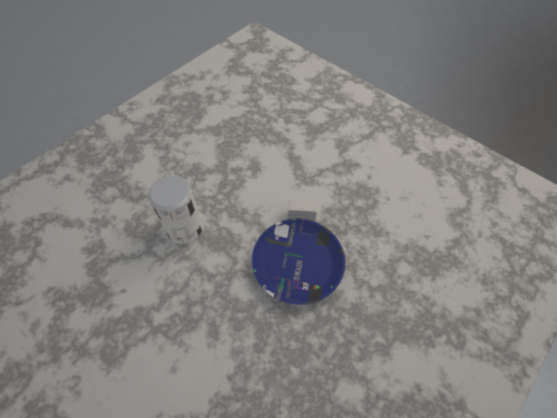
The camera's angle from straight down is 32 degrees.
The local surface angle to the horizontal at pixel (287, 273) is 0 degrees.
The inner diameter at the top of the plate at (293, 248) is 15.1 centimetres.
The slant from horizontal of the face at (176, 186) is 0 degrees.
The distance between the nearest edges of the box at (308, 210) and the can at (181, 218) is 15.6 centimetres.
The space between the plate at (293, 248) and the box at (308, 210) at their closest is 0.5 centimetres.
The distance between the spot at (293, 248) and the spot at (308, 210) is 7.4 centimetres.
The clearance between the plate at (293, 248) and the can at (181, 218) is 10.4 centimetres.
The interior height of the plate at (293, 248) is 1.4 centimetres.
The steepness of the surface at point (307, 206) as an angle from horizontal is 0 degrees.
